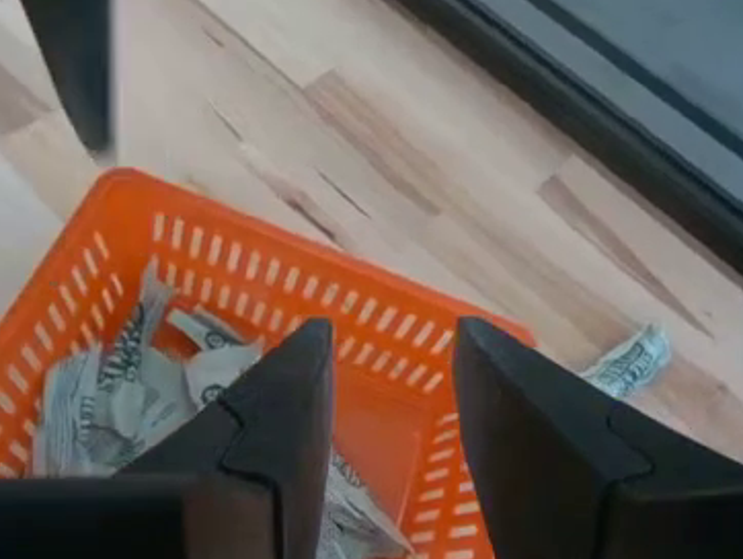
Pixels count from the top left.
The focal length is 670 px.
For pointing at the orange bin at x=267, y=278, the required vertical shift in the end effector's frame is down.
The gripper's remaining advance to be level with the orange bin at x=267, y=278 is 114 mm.
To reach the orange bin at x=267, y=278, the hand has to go left.
